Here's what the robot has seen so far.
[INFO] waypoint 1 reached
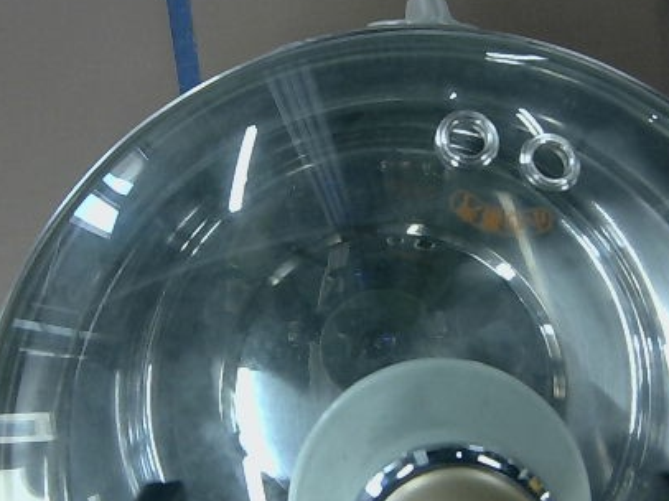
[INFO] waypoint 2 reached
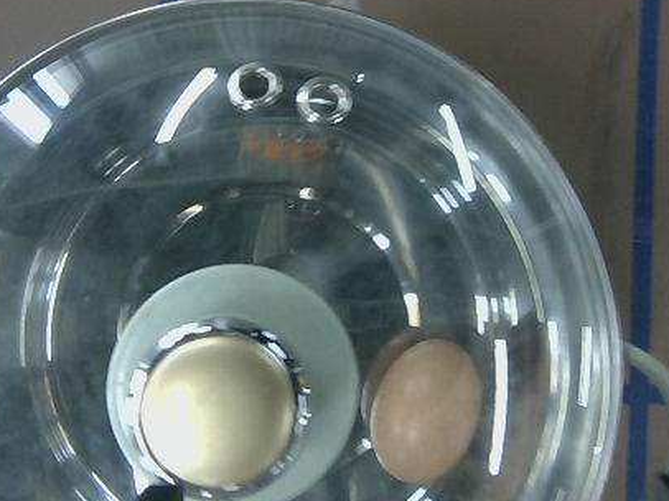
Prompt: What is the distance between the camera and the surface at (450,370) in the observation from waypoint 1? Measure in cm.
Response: about 17 centimeters

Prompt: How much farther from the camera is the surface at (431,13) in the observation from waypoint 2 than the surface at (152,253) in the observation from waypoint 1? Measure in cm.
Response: 14 centimeters

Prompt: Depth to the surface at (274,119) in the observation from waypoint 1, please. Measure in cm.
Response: about 22 centimeters

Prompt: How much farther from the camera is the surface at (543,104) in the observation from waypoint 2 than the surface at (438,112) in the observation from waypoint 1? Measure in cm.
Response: 15 centimeters

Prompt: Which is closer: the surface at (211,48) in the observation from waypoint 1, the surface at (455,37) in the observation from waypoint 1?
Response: the surface at (455,37) in the observation from waypoint 1

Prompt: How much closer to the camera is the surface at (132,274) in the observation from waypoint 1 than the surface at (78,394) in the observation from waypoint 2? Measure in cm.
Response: 6 centimeters

